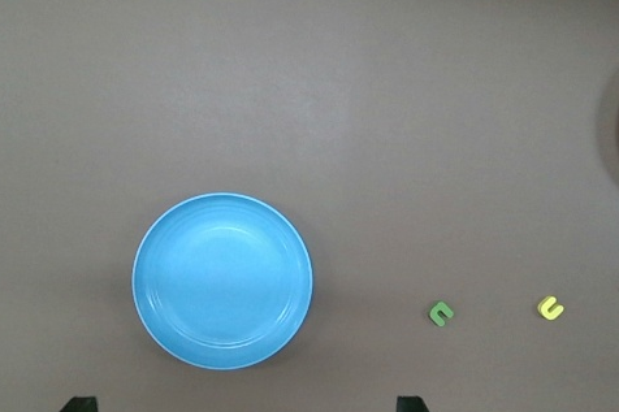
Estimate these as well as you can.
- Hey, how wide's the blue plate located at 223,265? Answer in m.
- 0.198 m
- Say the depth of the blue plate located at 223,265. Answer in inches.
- 22.6 in
